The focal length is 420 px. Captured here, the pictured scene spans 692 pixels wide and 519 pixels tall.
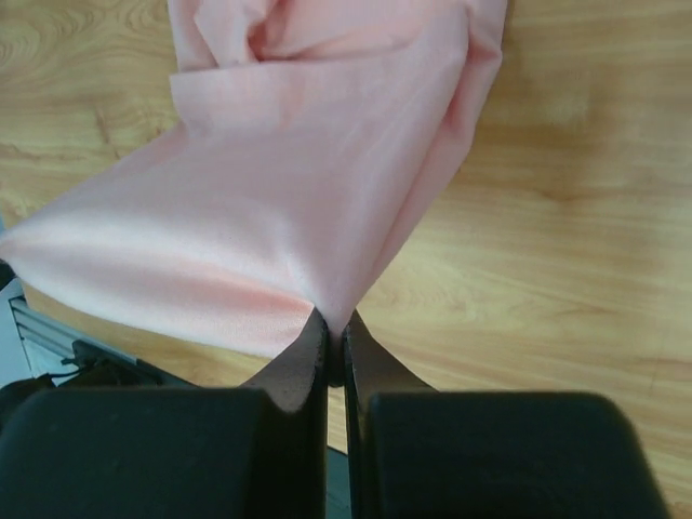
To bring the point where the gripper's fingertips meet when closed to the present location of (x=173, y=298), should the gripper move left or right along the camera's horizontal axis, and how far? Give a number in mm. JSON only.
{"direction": "left", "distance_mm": 74}

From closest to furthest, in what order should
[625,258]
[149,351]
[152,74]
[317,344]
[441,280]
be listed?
[317,344] → [625,258] → [441,280] → [152,74] → [149,351]

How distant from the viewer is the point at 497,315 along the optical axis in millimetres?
265

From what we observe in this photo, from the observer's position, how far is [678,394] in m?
0.224

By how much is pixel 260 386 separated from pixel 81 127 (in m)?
0.482

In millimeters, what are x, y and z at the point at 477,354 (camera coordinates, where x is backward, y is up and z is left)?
(-280, -65, -91)

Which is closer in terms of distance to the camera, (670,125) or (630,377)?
(670,125)

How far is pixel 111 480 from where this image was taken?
29 mm

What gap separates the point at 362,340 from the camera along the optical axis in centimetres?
10.5

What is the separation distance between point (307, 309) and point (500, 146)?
154 mm

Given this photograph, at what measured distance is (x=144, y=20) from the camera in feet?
1.142

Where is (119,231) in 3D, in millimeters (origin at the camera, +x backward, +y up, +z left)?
(-204, 13, 109)

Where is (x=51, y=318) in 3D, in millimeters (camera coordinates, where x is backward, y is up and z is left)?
(-647, -95, 453)

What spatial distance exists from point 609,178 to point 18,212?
70.9 centimetres

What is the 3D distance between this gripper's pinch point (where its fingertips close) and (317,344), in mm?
48

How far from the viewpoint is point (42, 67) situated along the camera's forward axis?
450 millimetres

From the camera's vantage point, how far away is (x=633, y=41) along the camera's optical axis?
19.0cm

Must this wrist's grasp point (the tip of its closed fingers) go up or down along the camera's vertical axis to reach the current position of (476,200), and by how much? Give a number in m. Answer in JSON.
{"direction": "up", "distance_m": 0.054}

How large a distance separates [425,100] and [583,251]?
120 millimetres

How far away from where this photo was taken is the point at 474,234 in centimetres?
25.7

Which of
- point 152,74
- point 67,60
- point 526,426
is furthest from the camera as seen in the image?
point 67,60

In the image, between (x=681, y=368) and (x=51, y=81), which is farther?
(x=51, y=81)

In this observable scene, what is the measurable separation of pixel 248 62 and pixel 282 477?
291mm

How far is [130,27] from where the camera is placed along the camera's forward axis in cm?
35.9

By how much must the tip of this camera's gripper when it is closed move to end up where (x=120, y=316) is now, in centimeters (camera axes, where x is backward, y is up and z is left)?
(-5.4, -0.8, 10.7)

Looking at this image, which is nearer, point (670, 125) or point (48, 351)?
point (670, 125)

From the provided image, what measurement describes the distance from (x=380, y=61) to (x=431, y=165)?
0.083 metres
